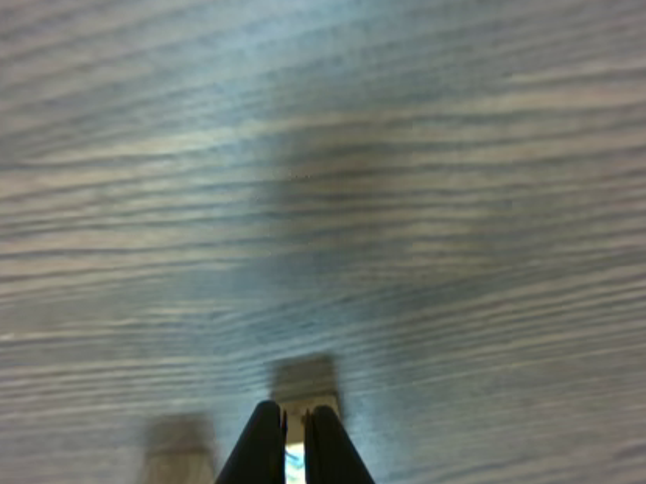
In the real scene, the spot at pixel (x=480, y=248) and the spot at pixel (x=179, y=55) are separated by 5.3 in, point to point.
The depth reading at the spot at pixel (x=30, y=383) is 8.5 in.
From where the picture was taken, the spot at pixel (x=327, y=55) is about 7.1 in away.
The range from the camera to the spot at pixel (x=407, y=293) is 8.1 in.
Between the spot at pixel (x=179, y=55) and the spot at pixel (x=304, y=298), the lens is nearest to the spot at pixel (x=179, y=55).
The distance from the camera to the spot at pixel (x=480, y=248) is 7.9 in.
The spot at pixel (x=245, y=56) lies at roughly 7.1 in from the camera.
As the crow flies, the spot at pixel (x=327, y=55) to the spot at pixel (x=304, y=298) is 3.7 in.
